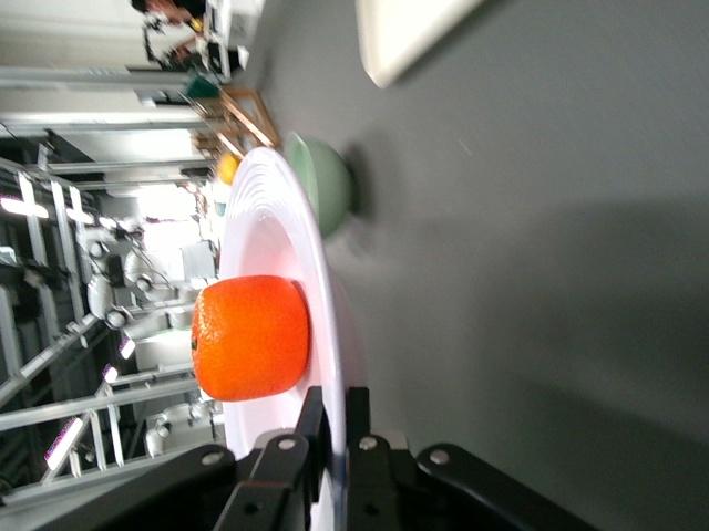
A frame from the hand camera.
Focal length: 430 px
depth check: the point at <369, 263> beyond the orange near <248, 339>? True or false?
true
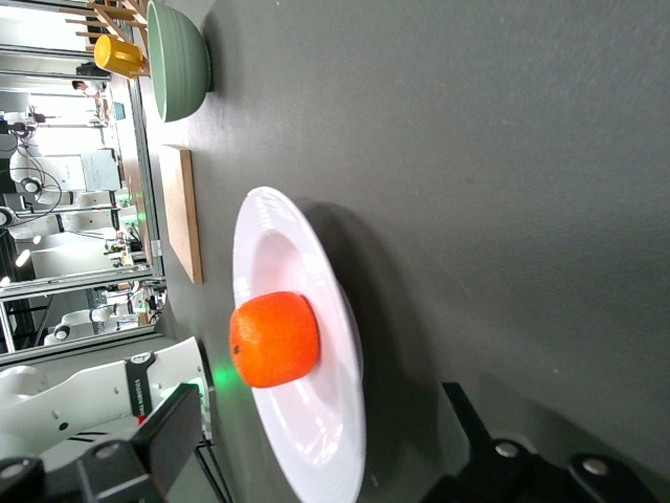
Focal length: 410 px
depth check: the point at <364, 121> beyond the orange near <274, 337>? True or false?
false
